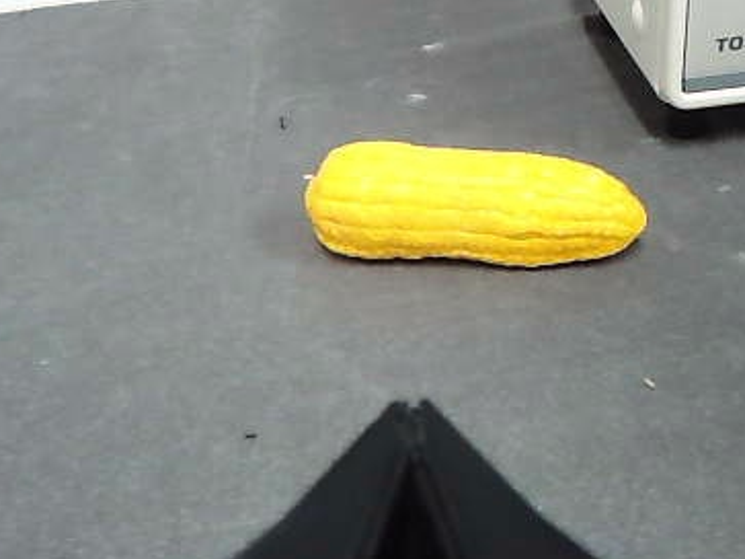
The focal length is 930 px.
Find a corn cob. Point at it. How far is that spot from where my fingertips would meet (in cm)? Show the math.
Where the fingertips would meet: at (417, 468), depth ~ 12.3 cm
Corn cob: at (475, 204), depth ~ 36.0 cm
Forward = object depth - fingertip depth = 36.0 - 12.3 = 23.7 cm
Right of the fingertips ~ 2.4 cm
Down from the fingertips ~ -4.5 cm
Total distance = sqrt(forward**2 + right**2 + down**2) = sqrt(23.7**2 + 2.4**2 + (-4.5)**2) = 24.2 cm
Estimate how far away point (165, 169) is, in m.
0.482
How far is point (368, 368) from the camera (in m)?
0.331
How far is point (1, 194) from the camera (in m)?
0.475
